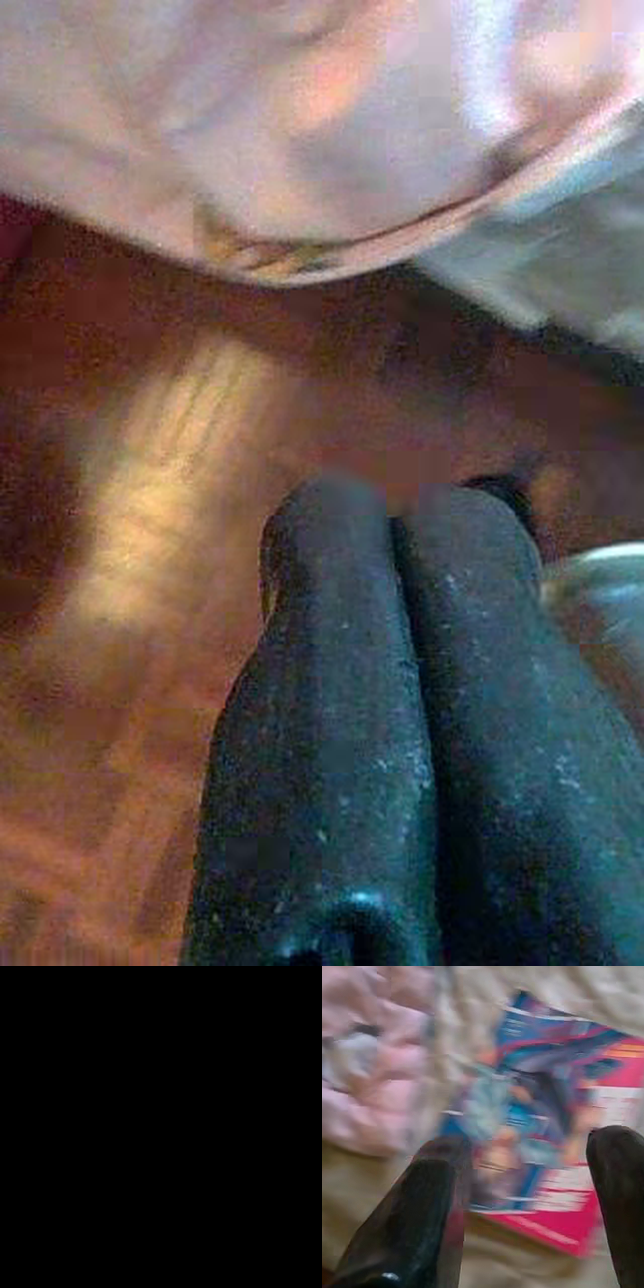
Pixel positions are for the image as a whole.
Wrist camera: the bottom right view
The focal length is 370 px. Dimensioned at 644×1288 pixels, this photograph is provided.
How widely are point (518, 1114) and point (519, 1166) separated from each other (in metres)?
0.05

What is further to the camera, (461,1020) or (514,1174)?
(461,1020)

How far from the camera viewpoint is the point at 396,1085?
316 mm

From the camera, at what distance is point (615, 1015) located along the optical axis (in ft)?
1.14

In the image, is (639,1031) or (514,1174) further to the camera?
(639,1031)

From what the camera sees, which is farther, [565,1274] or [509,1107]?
[509,1107]

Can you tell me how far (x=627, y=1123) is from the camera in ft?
0.97

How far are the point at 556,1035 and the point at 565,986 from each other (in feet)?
0.23

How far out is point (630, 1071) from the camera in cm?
31.4

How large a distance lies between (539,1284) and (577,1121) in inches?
5.22

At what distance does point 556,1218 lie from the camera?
0.27 metres

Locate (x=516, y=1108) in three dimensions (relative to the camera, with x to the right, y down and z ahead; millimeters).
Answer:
(29, -16, 308)

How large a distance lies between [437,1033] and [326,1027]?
3.72 inches

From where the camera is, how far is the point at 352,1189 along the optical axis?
12.15 inches

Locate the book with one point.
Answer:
(557,1116)

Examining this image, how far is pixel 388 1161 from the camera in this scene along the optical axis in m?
0.30

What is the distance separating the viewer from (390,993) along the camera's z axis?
1.108 ft

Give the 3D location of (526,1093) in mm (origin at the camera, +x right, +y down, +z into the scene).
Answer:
(38, -29, 313)
